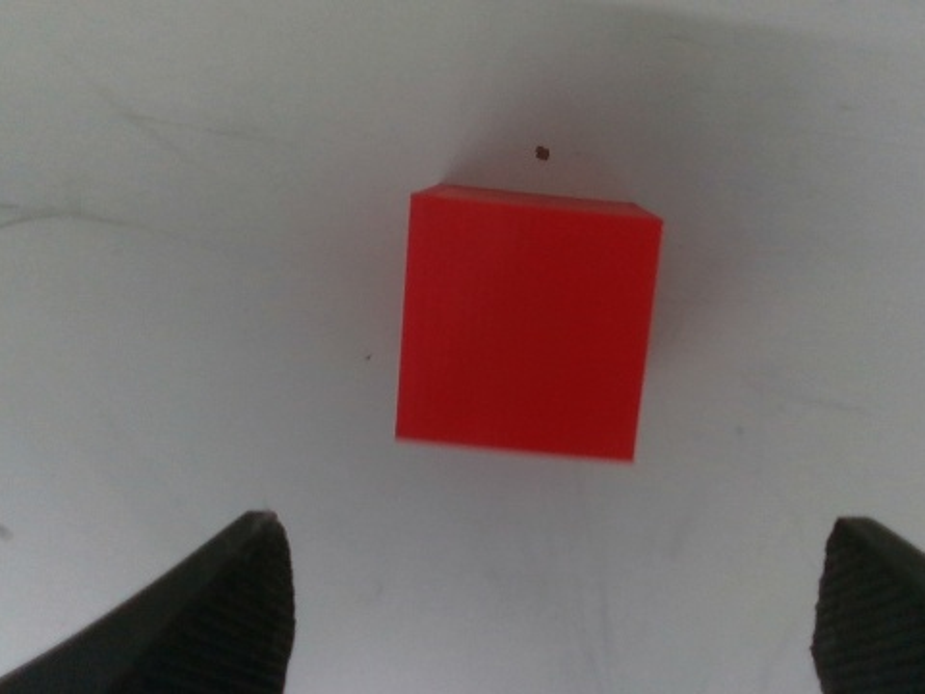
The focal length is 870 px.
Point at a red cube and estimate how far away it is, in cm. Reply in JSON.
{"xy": [532, 266], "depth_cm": 16.1}
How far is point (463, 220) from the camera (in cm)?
15.9
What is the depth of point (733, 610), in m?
0.233
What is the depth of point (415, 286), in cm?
16.2
